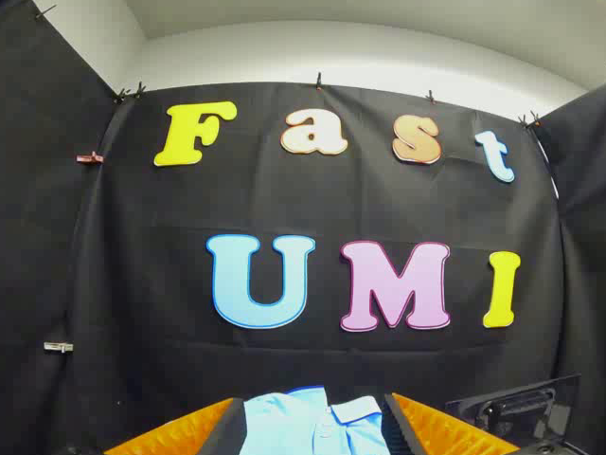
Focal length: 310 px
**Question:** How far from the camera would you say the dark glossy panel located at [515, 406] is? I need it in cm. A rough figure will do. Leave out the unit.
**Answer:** 38

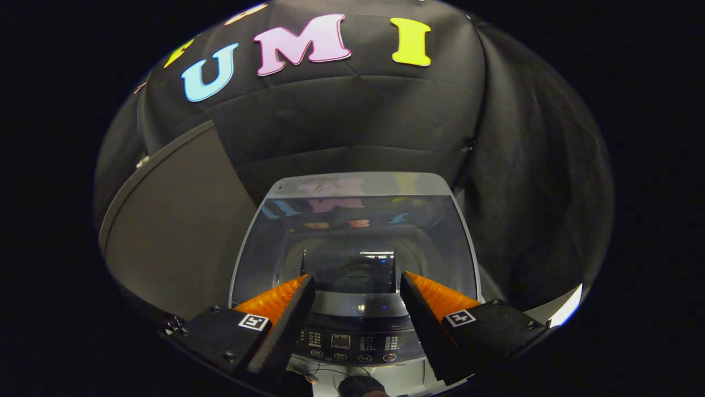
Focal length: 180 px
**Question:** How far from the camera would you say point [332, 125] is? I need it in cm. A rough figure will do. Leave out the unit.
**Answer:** 63

